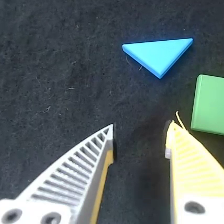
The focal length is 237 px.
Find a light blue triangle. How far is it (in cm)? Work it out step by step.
Pixel: (159, 54)
Edges: (157, 41), (160, 78)
Size in the image = √((160 - 157)² + (78 - 41)²) = 37 px
Real size ≈ 2.6 cm
Depth = focal length · real size / size in the image = 237 · 2.6 / 37 = 16.7 cm
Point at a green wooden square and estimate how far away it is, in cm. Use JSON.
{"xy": [223, 105], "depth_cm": 14.5}
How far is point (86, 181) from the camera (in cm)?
9.0
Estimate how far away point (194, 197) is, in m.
0.077
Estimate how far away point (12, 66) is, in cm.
17.5
